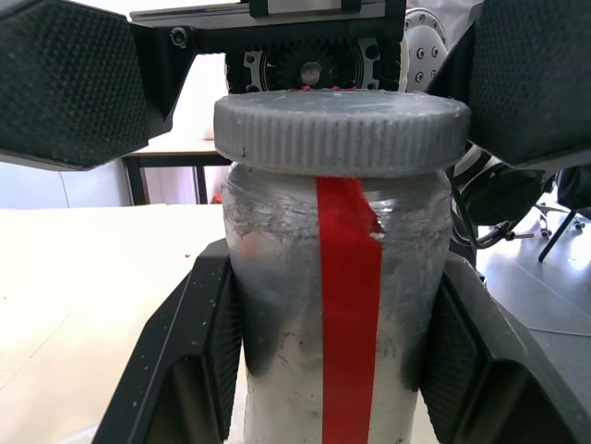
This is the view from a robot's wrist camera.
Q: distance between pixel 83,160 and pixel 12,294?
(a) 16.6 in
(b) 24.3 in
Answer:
(a) 16.6 in
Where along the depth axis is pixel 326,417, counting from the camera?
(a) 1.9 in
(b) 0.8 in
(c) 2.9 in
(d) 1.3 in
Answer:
(c) 2.9 in
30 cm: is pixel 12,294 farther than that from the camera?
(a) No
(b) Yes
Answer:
(b) Yes
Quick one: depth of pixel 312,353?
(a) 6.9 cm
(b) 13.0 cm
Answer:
(a) 6.9 cm
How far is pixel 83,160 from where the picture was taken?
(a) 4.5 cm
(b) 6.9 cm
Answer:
(b) 6.9 cm
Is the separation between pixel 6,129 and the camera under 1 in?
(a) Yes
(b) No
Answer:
(b) No
